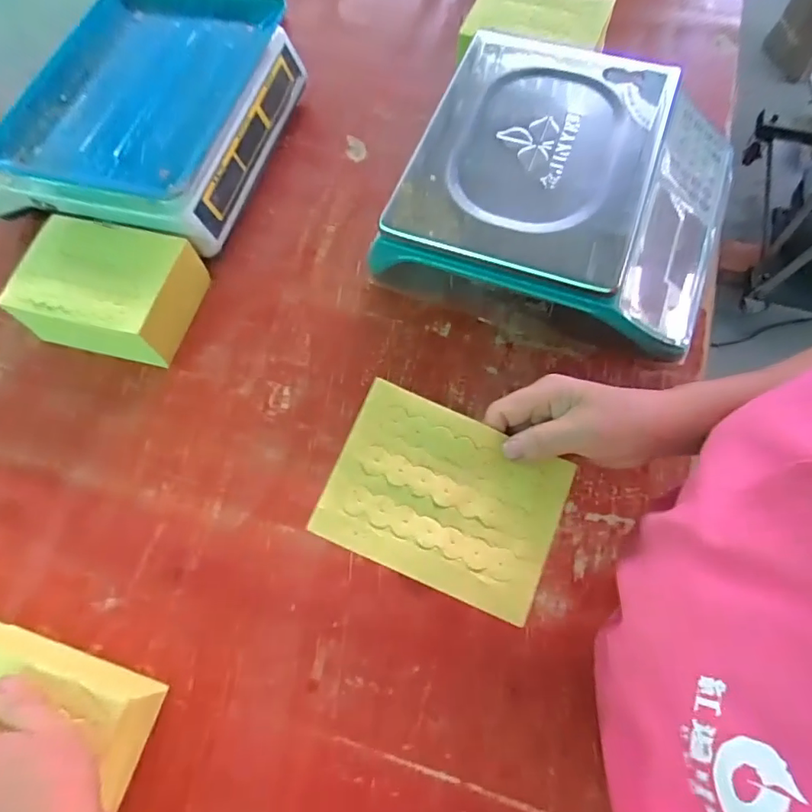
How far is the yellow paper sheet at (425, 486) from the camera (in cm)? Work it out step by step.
Edges: (339, 453), (550, 547)
Actual span ≈ 16.3 cm
Span in the image = √((550 - 339)² + (547 - 453)²) = 231 px
Focal length ≈ 520 px
Distance = focal length · actual span / span in the image = 520 · 16.3 / 231 = 36.7 cm
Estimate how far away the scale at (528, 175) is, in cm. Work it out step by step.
Edges: (415, 147), (720, 236)
Actual span ≈ 34.0 cm
Span in the image = √((720 - 415)² + (236 - 147)²) = 318 px
Distance = focal length · actual span / span in the image = 520 · 34.0 / 318 = 55.6 cm
